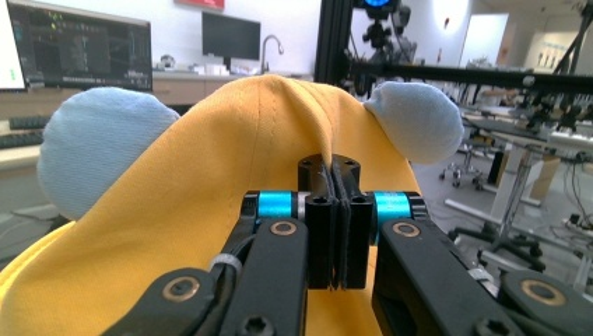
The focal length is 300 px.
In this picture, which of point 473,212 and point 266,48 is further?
point 266,48

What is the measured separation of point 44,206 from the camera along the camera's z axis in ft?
6.392

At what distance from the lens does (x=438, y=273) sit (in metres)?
0.058

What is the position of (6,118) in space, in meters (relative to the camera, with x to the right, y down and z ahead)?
(-1.604, -0.274, 1.667)

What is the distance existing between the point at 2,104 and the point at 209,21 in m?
1.643

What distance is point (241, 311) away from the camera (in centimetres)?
4.8

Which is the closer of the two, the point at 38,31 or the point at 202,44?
the point at 38,31

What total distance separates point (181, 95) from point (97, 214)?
2.452 metres

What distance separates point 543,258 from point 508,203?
0.413 m

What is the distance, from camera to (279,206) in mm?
87

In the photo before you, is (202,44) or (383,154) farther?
(202,44)

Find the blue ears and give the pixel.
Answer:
(98, 153)

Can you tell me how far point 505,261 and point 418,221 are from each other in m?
1.890

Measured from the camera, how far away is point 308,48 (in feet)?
11.739

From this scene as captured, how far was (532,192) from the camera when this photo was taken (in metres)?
2.658

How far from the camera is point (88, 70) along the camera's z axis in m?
1.330

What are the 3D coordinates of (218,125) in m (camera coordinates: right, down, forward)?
(-0.031, -0.017, 0.120)

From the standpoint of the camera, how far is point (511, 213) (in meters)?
1.722
